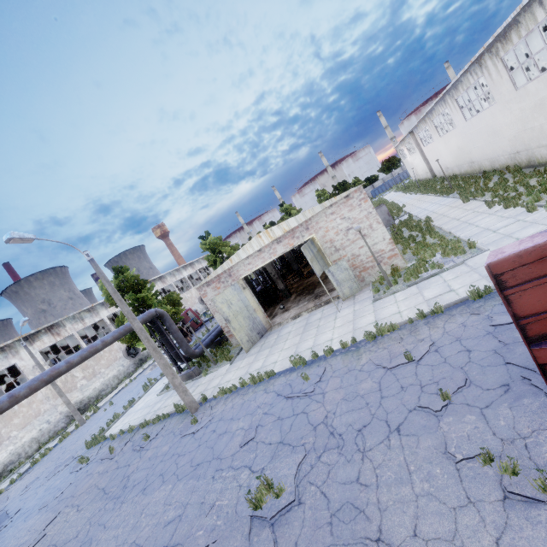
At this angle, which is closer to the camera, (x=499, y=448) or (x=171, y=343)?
(x=499, y=448)

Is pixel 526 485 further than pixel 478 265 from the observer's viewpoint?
No

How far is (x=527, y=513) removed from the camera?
3742mm

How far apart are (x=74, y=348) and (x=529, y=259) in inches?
2659

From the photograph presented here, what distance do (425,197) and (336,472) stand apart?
107 feet

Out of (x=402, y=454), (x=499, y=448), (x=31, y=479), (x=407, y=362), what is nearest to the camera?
(x=499, y=448)

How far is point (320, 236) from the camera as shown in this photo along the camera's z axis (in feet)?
51.7

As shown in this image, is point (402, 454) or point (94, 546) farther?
point (94, 546)

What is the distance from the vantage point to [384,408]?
679cm

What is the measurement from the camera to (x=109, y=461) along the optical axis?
13.4m

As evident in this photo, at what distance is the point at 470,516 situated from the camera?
4043mm

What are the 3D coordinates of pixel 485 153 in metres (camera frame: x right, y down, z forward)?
(17.86, -10.14, 23.09)

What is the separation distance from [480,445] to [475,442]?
9 centimetres

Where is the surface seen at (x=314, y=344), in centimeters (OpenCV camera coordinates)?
(189, 321, 1246)

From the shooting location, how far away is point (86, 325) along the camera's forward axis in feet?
108

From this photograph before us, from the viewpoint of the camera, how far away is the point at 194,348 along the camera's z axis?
20.5 meters

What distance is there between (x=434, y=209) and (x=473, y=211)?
22.5 feet

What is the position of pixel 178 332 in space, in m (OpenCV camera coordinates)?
(-6.43, 4.01, 18.45)

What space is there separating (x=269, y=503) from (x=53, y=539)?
9.87 m

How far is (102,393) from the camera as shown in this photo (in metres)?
30.8

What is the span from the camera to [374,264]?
604 inches

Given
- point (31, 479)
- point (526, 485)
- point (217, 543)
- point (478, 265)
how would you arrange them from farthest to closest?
point (31, 479) > point (478, 265) > point (217, 543) > point (526, 485)

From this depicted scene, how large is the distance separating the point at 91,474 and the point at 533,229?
22.3m
